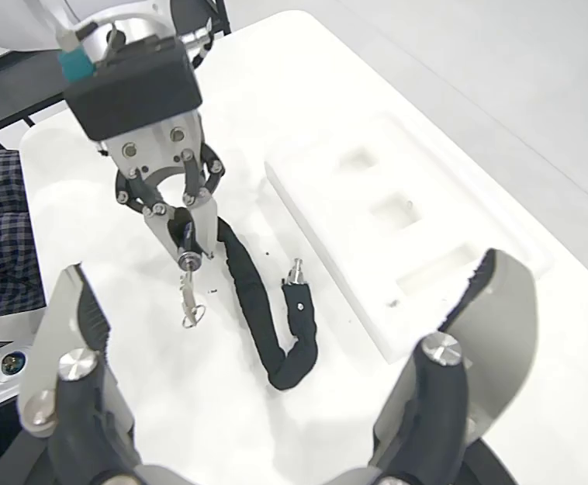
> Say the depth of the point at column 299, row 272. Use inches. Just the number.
18.1
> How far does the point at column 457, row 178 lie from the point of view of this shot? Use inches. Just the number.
18.8
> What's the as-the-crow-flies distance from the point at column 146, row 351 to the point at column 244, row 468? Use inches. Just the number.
6.9
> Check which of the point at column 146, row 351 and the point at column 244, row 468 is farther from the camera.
point at column 146, row 351
